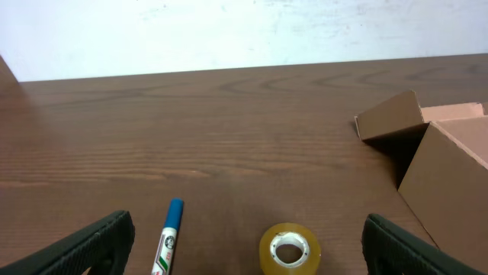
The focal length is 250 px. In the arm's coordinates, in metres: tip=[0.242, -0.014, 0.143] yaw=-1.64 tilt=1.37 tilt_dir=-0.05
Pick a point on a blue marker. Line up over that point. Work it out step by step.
Blue marker: at (175, 211)
Going straight down, the gripper lands: below the picture
Gap right in the picture ≈ -0.086 m
Gap up in the picture ≈ 0.112 m
Picture right, in the arm's axes = (cos(yaw), sin(yaw)) = (cos(-1.64), sin(-1.64)) = (-0.069, -0.998)
Picture up, in the arm's axes = (-sin(yaw), cos(yaw)) = (0.998, -0.069)
Move = gap right × picture right + gap up × picture up = -0.086 × (-0.069, -0.998) + 0.112 × (0.998, -0.069) = (0.118, 0.078) m
Target = tip + move = (0.242, -0.014) + (0.118, 0.078) = (0.360, 0.064) m
Distance to move = √(0.118² + 0.078²) = 0.141 m
Lined up before moving (within 0.02 m)? 0.141 ≥ 0.02, so no
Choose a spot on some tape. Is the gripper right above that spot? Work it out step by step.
Tape: at (287, 233)
Going straight down, the gripper lands: below the picture
Gap right in the picture ≈ 0.033 m
Gap up in the picture ≈ 0.078 m
Picture right, in the arm's axes = (cos(yaw), sin(yaw)) = (cos(-1.64), sin(-1.64)) = (-0.069, -0.998)
Picture up, in the arm's axes = (-sin(yaw), cos(yaw)) = (0.998, -0.069)
Move = gap right × picture right + gap up × picture up = 0.033 × (-0.069, -0.998) + 0.078 × (0.998, -0.069) = (0.076, -0.038) m
Target = tip + move = (0.242, -0.014) + (0.076, -0.038) = (0.318, -0.052) m
Distance to move = √(0.076² + (-0.038)²) = 0.085 m
Lined up (within 0.02 m)? 0.085 ≥ 0.02, so no
